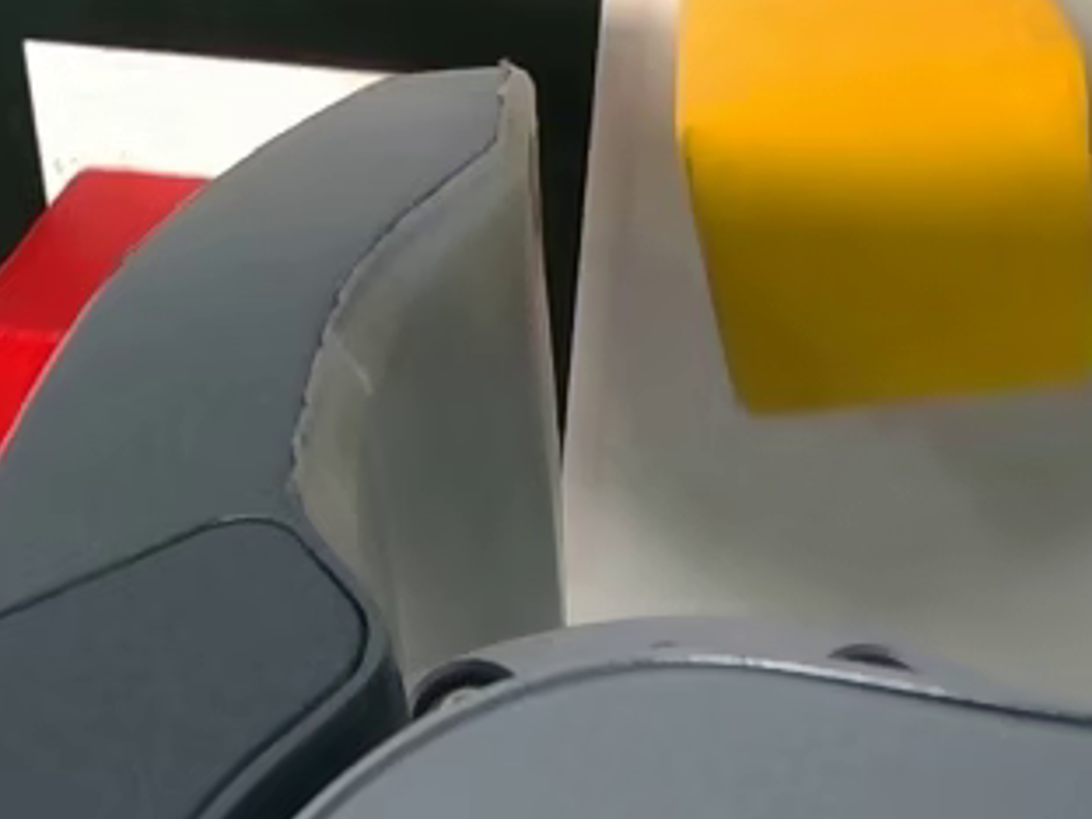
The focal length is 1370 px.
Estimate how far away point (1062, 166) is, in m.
0.137
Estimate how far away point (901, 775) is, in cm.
5.6
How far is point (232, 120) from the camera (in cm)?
19.2
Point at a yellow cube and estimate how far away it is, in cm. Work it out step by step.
Pixel: (887, 138)
Edges: (695, 201), (1086, 141)
Span in the image = sqrt((1086 - 695)^2 + (201 - 141)^2) = 396 px
True span ≈ 3.9 cm
Distance from the camera = focal length * true span / span in the image = 1370 * 3.9 / 396 = 13.5 cm
